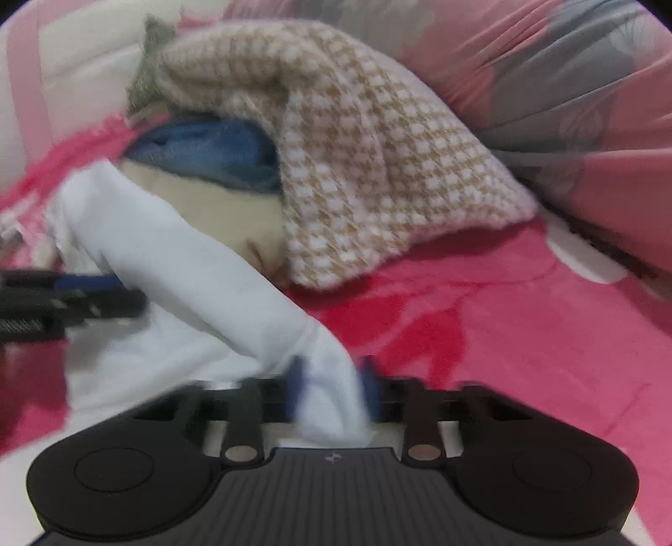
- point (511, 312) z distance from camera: 19.0 cm
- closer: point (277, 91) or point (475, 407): Point (475, 407)
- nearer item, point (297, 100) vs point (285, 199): Point (297, 100)
